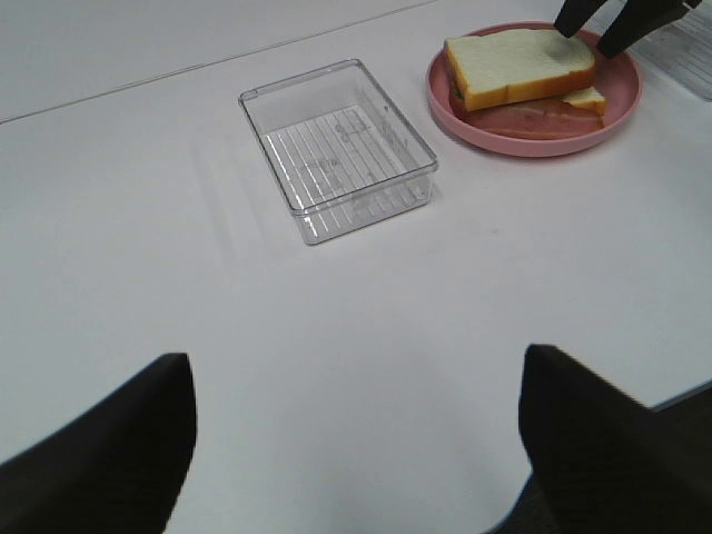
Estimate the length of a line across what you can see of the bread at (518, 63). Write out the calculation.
True size ≈ 13.3 cm
Edge pixels: (454, 75), (591, 51)
Size in pixels = √((591 - 454)² + (75 - 51)²) = 139 px
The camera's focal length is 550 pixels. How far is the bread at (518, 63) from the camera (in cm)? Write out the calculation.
Depth = focal length × true size / size in pixels = 550 × 13.3 / 139 = 52.6 cm
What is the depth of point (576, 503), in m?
0.096
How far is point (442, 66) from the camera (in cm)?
60.5
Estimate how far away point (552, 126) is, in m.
0.515
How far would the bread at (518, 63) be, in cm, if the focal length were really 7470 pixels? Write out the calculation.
Depth = focal length × true size / size in pixels = 7470 × 13.3 / 139 = 714.8 cm
